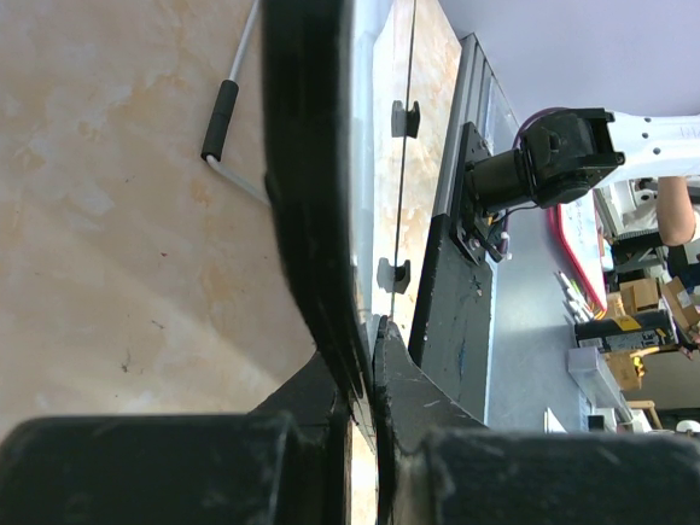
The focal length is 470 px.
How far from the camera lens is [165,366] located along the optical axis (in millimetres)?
207

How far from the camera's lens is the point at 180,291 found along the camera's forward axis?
221 mm

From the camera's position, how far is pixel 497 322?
1.747 feet

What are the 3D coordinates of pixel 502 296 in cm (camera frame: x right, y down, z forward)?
(18.4, 4.1, 56.1)

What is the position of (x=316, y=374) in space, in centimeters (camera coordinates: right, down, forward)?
(-0.7, 2.4, 9.9)

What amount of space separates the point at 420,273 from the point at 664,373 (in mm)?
2827

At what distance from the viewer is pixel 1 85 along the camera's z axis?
180mm

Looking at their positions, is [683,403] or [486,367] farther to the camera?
[683,403]

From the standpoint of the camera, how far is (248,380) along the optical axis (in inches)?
9.49

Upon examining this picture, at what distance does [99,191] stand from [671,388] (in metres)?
3.129

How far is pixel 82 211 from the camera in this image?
0.634ft

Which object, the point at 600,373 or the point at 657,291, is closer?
the point at 600,373

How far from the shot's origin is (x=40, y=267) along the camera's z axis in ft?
0.577

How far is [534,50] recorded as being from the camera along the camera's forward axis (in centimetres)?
72.0

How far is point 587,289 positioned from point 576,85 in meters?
0.357

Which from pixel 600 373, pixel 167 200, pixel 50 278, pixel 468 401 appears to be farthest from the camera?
pixel 600 373

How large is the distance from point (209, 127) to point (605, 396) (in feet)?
2.361

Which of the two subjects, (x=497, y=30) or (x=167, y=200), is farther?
(x=497, y=30)

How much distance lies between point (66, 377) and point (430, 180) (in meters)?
0.382

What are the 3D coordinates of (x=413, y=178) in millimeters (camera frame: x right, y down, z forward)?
(61, -81, 452)

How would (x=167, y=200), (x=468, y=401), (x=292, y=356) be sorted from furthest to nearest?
(x=468, y=401) → (x=292, y=356) → (x=167, y=200)

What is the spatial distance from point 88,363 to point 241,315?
8.0 cm

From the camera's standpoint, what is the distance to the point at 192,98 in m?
0.253
